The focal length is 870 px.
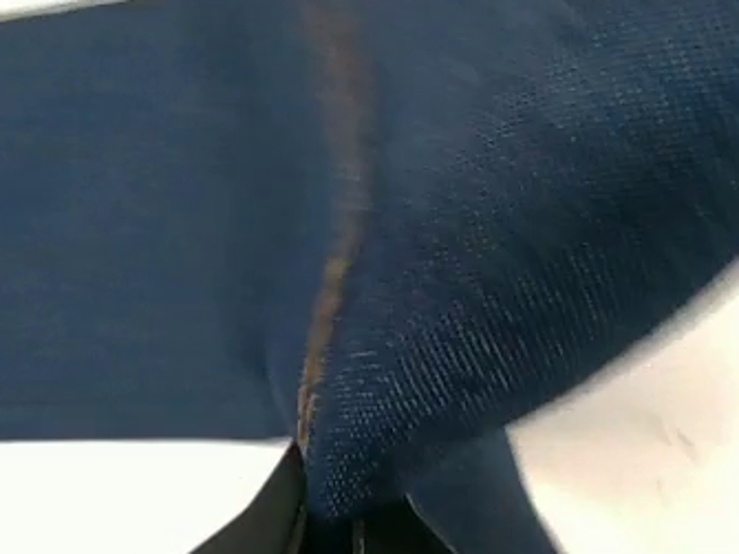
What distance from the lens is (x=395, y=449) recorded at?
119 millimetres

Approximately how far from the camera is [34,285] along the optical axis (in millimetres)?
410

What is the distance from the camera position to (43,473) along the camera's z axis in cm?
44.4

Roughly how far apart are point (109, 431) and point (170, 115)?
15.9 centimetres

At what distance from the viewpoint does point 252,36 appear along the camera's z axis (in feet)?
1.247

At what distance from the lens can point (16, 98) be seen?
0.396m

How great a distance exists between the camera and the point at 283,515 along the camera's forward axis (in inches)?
4.02

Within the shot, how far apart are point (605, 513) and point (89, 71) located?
32.1 cm

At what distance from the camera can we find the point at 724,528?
1.375 ft

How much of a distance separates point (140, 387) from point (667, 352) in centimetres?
25.2

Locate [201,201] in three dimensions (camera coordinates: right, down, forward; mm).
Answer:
(-76, -33, 397)

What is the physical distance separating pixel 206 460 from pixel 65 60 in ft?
0.652

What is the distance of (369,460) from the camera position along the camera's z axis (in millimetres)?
119

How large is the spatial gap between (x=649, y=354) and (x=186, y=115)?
23.8 cm

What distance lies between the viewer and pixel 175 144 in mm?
393

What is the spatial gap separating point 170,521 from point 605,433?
0.227 m

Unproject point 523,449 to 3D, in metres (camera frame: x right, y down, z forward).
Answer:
(0.076, 0.085, 0.419)

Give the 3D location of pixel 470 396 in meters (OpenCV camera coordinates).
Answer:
(0.015, 0.017, 0.125)
